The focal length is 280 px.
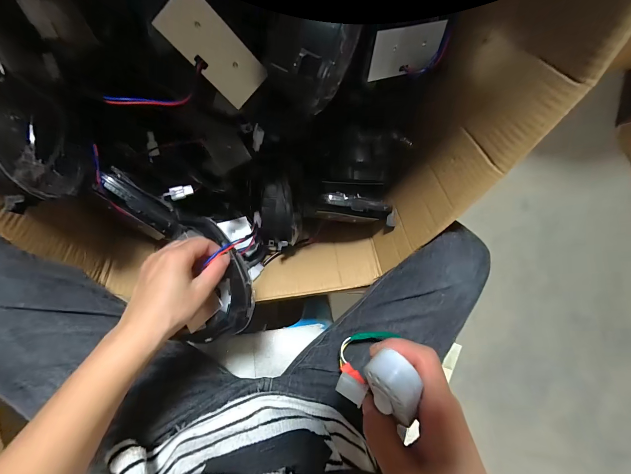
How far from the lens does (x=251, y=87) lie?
293mm

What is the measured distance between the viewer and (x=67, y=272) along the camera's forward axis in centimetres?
30.8

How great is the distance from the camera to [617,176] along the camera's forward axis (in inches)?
33.48

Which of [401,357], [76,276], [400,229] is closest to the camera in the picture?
[401,357]

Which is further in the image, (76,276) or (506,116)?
(76,276)

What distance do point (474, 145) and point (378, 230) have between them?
0.622 feet

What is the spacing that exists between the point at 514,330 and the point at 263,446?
3.028 feet

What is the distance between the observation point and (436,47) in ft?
1.09

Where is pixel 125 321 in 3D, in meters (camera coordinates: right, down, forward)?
(-0.152, 0.068, 0.224)

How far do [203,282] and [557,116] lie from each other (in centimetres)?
34.0

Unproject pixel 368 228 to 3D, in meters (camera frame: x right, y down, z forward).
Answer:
(0.089, -0.014, 0.472)

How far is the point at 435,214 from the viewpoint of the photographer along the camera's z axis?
1.191ft

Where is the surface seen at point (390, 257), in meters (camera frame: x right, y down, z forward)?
(0.114, 0.032, 0.430)

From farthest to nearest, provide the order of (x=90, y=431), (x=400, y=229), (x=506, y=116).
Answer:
(x=400, y=229)
(x=506, y=116)
(x=90, y=431)

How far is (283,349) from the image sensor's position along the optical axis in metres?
0.47

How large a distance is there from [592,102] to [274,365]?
1.17m

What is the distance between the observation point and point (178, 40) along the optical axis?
262 mm

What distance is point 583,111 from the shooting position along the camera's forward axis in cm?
87.2

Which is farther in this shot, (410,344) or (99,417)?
(99,417)

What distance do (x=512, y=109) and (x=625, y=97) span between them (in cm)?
130.5

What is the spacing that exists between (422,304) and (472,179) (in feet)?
0.52

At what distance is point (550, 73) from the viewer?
0.24 metres

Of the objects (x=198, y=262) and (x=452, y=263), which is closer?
(x=198, y=262)
